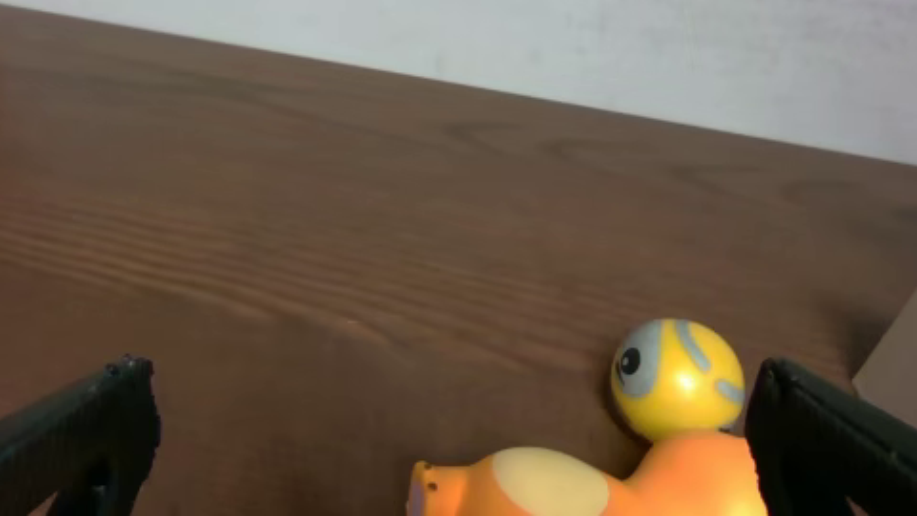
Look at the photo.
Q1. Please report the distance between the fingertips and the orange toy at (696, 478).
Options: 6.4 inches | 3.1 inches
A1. 6.4 inches

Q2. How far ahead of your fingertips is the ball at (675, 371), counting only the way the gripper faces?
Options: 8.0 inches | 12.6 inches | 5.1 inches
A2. 5.1 inches

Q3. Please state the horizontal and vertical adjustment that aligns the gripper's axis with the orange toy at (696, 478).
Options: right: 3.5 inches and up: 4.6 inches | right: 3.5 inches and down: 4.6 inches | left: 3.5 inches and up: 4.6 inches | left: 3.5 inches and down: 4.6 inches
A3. right: 3.5 inches and down: 4.6 inches

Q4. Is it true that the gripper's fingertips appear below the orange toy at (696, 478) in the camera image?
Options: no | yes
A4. no

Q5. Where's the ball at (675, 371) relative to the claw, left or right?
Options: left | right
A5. right

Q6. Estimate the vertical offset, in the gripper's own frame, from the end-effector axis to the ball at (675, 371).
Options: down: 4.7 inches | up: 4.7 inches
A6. down: 4.7 inches

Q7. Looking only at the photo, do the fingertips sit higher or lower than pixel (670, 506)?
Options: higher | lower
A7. higher

